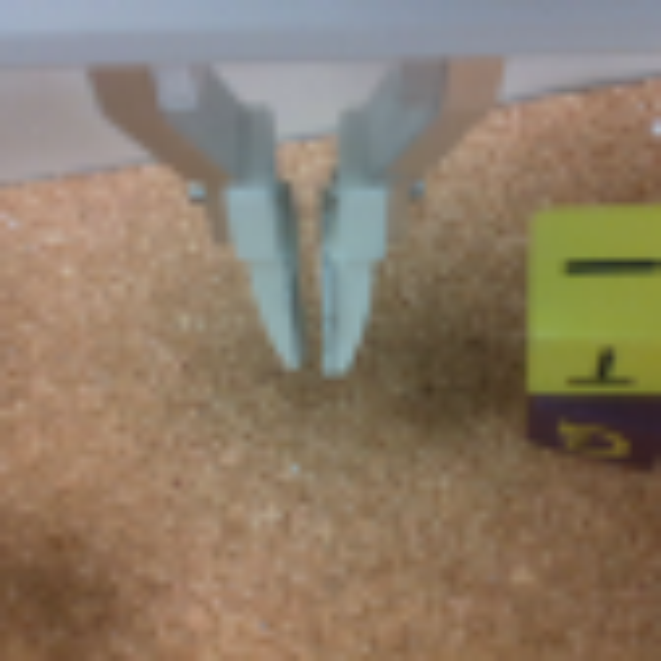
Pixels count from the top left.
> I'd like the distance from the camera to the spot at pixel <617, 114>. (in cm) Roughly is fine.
about 28 cm
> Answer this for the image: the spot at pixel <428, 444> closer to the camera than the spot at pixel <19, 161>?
yes
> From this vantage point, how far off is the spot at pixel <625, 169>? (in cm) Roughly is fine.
about 27 cm
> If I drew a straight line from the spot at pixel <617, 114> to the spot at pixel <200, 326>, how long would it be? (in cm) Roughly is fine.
about 16 cm
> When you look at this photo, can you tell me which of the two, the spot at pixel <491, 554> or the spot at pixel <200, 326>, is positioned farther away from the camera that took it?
the spot at pixel <200, 326>
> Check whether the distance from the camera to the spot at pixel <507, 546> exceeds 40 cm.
no
